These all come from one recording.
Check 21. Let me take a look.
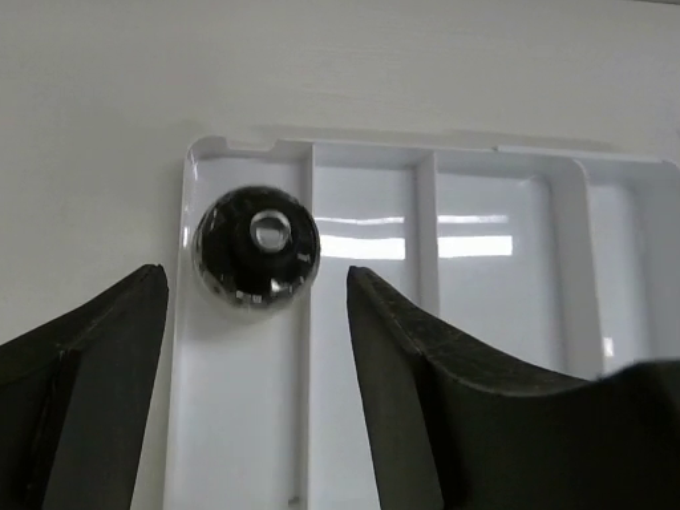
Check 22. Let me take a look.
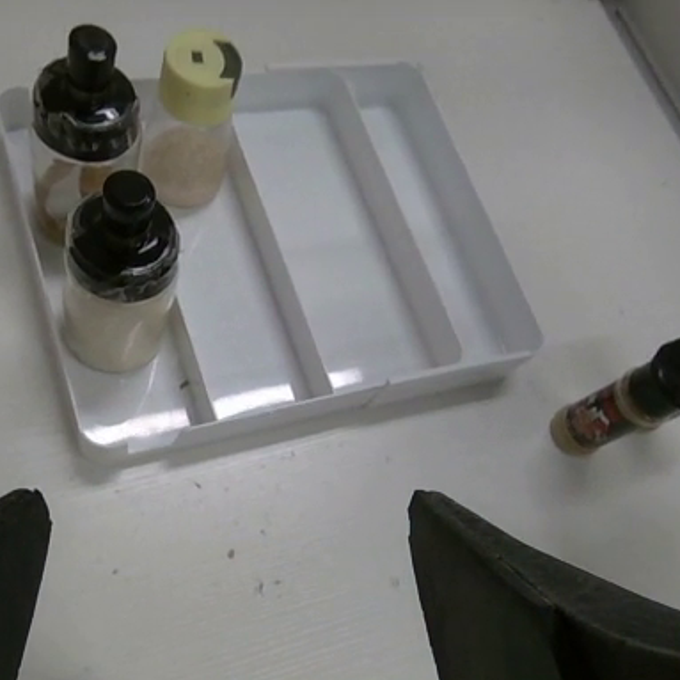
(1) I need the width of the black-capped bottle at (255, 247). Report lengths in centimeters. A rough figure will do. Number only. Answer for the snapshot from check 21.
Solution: 6
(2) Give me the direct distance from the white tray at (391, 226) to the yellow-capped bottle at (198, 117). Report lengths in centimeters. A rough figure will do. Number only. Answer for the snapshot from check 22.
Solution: 18
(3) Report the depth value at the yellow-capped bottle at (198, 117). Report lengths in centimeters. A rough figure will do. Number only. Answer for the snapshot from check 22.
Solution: 42
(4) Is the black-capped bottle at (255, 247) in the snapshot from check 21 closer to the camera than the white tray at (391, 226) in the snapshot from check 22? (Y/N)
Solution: Y
